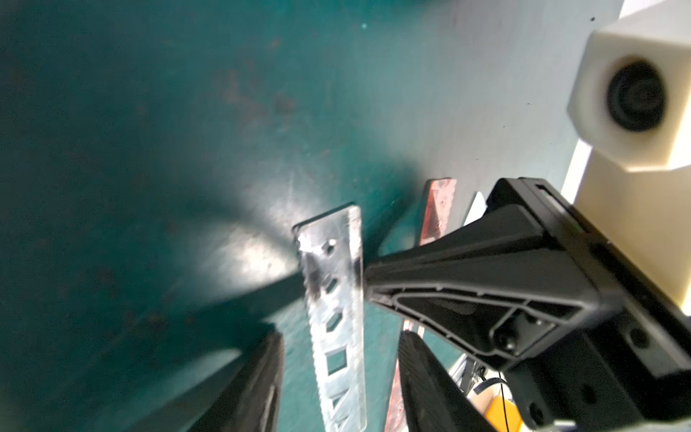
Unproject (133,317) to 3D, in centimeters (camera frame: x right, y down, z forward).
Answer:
(-5.3, 2.6, 6.1)

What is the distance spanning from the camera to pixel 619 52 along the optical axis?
0.220ft

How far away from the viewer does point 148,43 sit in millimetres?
50

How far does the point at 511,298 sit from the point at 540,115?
23.2 centimetres

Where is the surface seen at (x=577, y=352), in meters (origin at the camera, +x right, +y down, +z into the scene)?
(0.101, 0.057, 0.103)

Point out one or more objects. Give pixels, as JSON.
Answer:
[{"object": "clear ruler", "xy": [337, 299]}]

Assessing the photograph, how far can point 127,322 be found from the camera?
61 mm

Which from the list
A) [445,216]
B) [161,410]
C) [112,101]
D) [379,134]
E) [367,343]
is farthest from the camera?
[445,216]

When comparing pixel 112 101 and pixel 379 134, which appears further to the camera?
pixel 379 134

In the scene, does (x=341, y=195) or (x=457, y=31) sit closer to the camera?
(x=341, y=195)

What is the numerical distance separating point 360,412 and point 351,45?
0.190 meters

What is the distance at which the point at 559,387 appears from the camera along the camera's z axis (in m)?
0.111

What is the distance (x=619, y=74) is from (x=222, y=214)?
0.389 ft

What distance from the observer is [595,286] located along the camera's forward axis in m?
0.089

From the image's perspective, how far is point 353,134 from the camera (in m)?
0.092

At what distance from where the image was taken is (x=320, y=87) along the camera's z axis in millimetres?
78

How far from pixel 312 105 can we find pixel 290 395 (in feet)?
0.374

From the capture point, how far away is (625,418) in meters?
0.090
